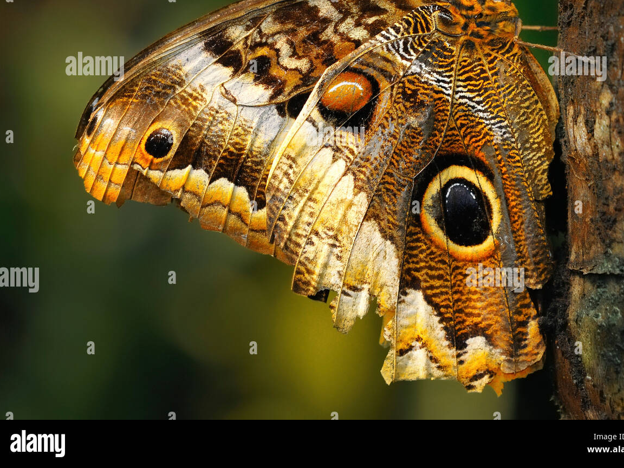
How distant is the surface at (252, 203) from the owl butterfly seen at (356, 156)? Round it.

The distance is about 2 cm.

From the surface at (241, 36), how far is the surface at (323, 284)? Round it.

Just about 5 cm.

How far from the camera would you say the owl butterfly seen at (356, 156) is? Round it.

About 17 cm from the camera.

In this picture, how far from the camera is the surface at (323, 284)? Round it.

It's 17 cm away.

Depth to the surface at (365, 272), please. Round it.

I'd estimate 17 cm.

